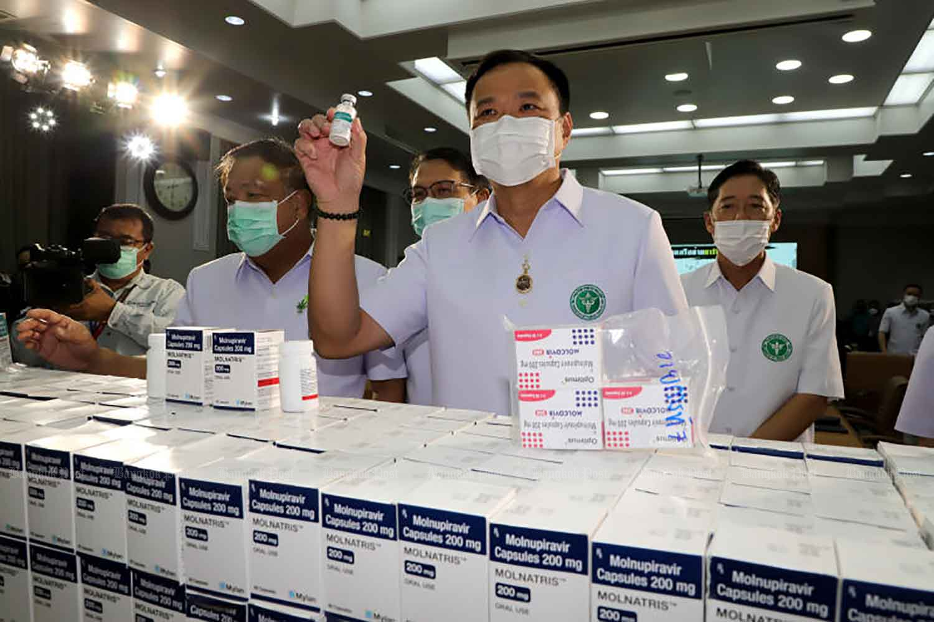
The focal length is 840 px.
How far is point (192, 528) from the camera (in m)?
0.739
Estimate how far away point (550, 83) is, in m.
1.368
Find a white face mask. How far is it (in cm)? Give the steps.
Position in the image: (514, 149)
Endpoints: (471, 156), (556, 141)
Size in pixels = sqrt((556 - 471)^2 + (156 - 141)^2) = 86 px
Actual size: about 14.0 cm
Distance from the camera = focal length * actual size / size in pixels = 840 * 14.0 / 86 = 136.7 cm
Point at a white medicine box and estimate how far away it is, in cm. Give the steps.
Position in the image: (246, 369)
Endpoints: (244, 409), (250, 330)
Size in pixels = sqrt((250 - 244)^2 + (409 - 330)^2) = 79 px
Actual size: about 9.6 cm
Distance from the camera = focal length * actual size / size in pixels = 840 * 9.6 / 79 = 102.1 cm
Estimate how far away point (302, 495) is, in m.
0.706
